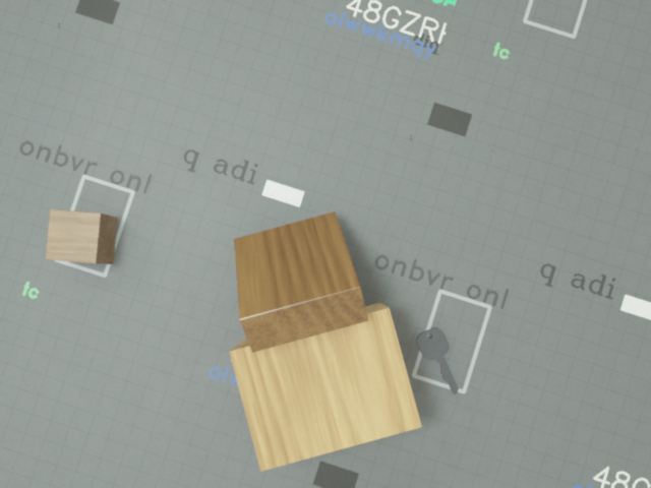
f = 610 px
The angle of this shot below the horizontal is 88 deg.
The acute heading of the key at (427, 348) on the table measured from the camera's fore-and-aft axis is 22 deg.
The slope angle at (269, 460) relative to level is 0 deg.
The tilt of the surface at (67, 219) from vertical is 90 deg.
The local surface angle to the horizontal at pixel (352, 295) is 37 deg.
